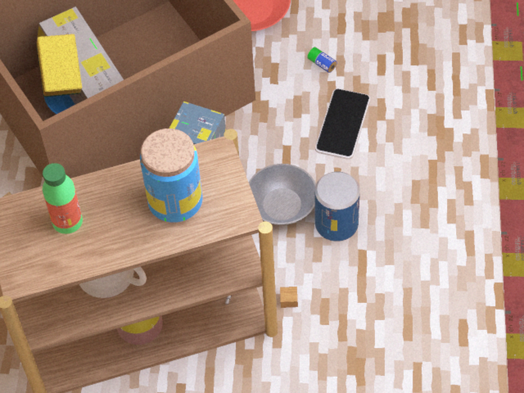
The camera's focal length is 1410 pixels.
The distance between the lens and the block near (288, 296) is two hundred thirty-one centimetres.
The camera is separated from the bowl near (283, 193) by two hundred forty-four centimetres.
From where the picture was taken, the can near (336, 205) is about two hundred twenty-nine centimetres away.
